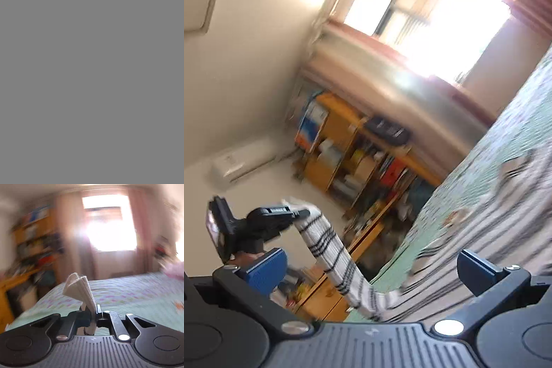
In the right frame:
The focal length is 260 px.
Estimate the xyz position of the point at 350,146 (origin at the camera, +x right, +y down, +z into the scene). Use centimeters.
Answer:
(-17.5, -37.1, 259.5)

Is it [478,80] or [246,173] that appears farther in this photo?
[246,173]

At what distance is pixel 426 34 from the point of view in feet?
8.77

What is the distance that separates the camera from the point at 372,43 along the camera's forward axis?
235.5 centimetres

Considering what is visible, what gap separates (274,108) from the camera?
9.548ft

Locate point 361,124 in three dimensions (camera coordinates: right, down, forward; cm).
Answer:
(-6.1, -56.3, 244.6)

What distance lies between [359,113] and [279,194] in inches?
46.75

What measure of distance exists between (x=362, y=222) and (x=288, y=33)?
6.711 feet

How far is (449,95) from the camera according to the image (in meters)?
2.21

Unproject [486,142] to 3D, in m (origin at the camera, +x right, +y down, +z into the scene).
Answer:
(0.576, -0.204, 1.177)

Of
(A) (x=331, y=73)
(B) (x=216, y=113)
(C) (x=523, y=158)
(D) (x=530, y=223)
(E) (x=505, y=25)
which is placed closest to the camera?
(D) (x=530, y=223)

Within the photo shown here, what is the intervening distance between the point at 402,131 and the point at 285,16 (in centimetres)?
160.5

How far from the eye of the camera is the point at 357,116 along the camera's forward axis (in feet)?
8.37

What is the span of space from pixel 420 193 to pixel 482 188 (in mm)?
1797

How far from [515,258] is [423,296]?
0.691 ft

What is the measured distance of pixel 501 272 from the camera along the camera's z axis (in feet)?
0.28

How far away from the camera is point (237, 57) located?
1913 mm

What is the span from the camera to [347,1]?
2371 mm

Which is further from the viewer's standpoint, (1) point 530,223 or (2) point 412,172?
(2) point 412,172

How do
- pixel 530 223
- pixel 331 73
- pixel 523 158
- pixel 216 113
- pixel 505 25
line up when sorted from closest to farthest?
pixel 530 223 → pixel 523 158 → pixel 505 25 → pixel 216 113 → pixel 331 73

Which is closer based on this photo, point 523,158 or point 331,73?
point 523,158

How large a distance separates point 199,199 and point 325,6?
2358 millimetres

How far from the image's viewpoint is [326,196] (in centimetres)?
298.3
